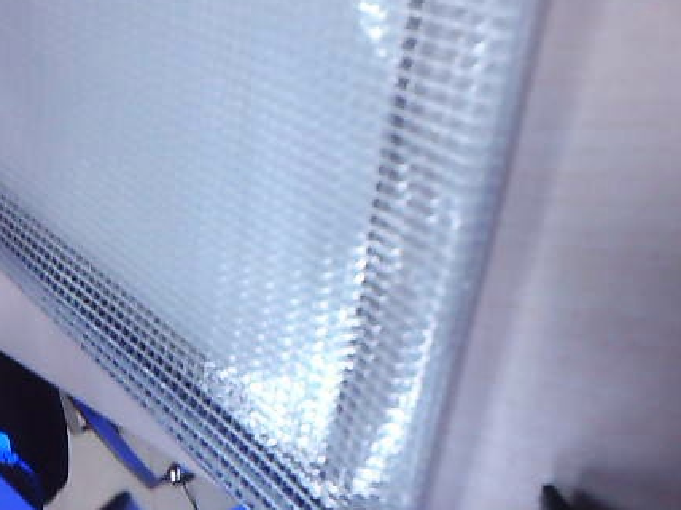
[request] Point (x=131, y=417) is how far from the camera?
[reply] Approximately 195 mm.
[request] Need depth of point (x=654, y=450) from the camera.
[reply] Approximately 90 mm.
[request] Depth-wise, point (x=365, y=461) or point (x=26, y=234): which comes first?
[reply] Point (x=365, y=461).
[request] camera to point (x=64, y=278) distance pls
[reply] Approximately 203 mm.
[request] between point (x=540, y=477) and point (x=291, y=439) which is further from camera
[reply] Point (x=291, y=439).
[request] Give me the direct distance from point (x=654, y=450) to point (x=131, y=417).
[reply] Approximately 141 mm.
